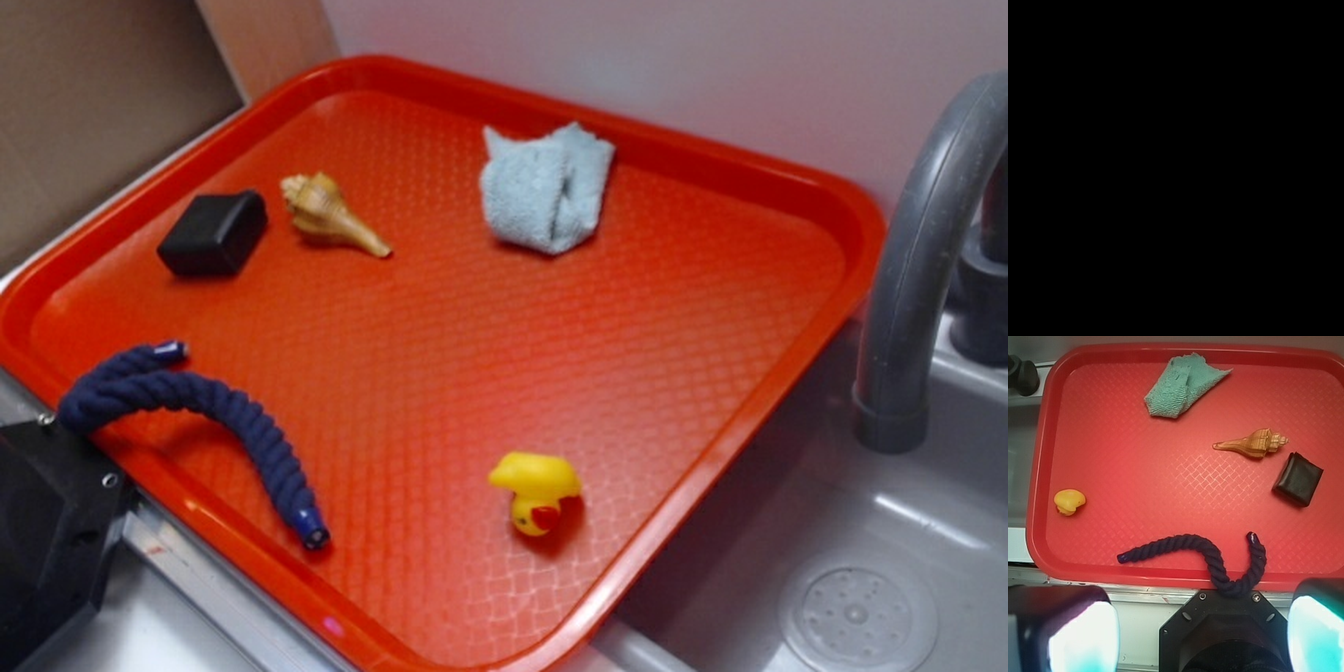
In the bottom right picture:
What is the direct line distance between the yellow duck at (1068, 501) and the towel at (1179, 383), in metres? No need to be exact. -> About 0.20 m.
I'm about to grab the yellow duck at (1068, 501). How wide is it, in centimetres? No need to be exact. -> About 3 cm.
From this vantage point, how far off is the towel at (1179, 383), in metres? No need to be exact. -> About 0.30 m.
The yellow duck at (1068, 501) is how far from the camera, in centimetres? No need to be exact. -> About 28 cm.
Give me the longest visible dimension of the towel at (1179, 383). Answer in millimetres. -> About 101 mm.
